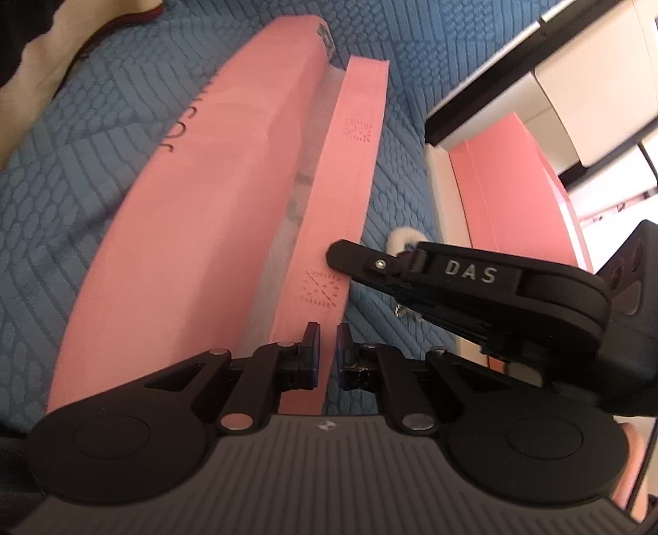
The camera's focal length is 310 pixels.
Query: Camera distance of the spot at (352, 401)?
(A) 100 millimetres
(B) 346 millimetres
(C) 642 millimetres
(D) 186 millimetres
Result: D
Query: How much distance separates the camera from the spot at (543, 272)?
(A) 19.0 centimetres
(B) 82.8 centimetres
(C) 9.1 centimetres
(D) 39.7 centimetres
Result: C
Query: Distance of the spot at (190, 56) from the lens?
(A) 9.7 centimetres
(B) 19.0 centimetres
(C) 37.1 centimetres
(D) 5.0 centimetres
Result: B
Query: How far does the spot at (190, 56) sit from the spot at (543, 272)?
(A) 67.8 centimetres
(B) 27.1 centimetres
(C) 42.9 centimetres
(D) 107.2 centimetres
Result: B
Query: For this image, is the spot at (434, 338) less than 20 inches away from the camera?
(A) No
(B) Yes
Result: B
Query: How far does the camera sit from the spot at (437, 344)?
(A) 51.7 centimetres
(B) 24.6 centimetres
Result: B
